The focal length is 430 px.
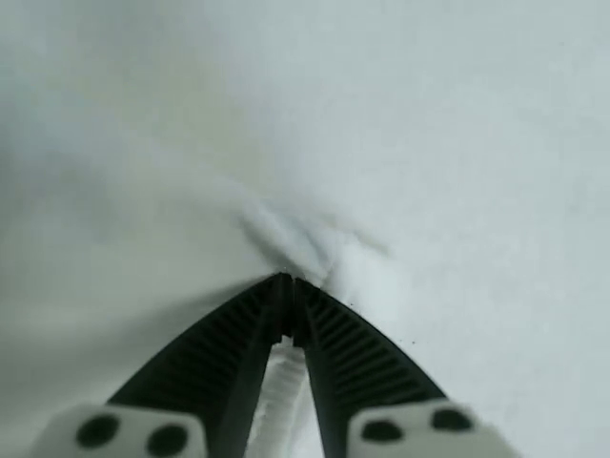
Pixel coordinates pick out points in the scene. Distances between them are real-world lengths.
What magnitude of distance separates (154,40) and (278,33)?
3.4 cm

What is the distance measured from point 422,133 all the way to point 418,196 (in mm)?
18

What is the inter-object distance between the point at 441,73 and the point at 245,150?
2.39 inches

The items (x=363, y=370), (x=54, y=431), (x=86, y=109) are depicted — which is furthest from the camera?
(x=86, y=109)

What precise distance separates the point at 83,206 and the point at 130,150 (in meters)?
0.021

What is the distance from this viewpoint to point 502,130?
5.02 inches

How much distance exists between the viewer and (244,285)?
12.7 cm

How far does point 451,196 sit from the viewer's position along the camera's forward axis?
0.129 meters

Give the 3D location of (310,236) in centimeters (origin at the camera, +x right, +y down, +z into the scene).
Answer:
(-0.1, 0.2, 12.7)

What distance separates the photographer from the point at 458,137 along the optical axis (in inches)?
4.99

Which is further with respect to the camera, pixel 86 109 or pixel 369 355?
pixel 86 109

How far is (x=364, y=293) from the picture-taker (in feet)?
0.427

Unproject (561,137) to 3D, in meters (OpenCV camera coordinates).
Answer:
(0.074, -0.027, 0.129)

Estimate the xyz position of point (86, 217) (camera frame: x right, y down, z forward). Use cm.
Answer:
(-6.4, -0.3, 12.1)

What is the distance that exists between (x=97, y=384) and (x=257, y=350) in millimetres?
57

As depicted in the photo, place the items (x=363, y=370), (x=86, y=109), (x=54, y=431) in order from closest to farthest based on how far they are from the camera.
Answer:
(x=54, y=431)
(x=363, y=370)
(x=86, y=109)

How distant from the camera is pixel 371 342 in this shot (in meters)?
0.101

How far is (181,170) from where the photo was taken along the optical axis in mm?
122

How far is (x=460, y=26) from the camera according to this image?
12.3 centimetres

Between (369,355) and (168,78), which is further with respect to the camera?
(168,78)

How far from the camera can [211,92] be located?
120 millimetres

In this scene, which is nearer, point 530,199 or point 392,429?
point 392,429
